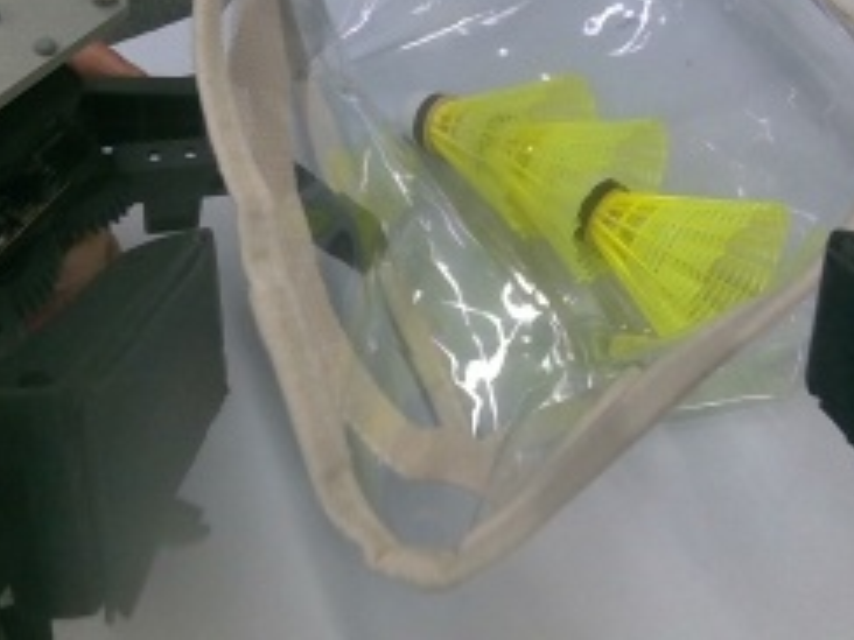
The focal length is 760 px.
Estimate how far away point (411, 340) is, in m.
0.290
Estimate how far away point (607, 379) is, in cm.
27.0
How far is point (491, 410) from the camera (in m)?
0.276
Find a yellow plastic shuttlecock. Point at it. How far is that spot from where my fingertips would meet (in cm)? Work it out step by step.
Where the fingertips would meet: at (507, 263), depth ≈ 11.2 cm
Yellow plastic shuttlecock: at (687, 246), depth ≈ 24.9 cm
Ahead = object depth − fingertip depth = 24.9 − 11.2 = 13.7 cm
Right of the fingertips ≈ 7.0 cm
Down from the fingertips ≈ 0.3 cm
Distance = √(ahead² + right² + down²) = √(13.7² + 7.0² + 0.3²) = 15.4 cm
